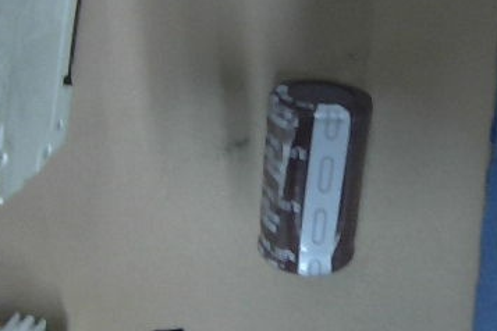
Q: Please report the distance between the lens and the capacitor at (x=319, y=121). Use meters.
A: 0.172 m.
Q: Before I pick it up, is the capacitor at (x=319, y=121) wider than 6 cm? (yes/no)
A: No.
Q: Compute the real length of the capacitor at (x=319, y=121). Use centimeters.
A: 5.6 cm.
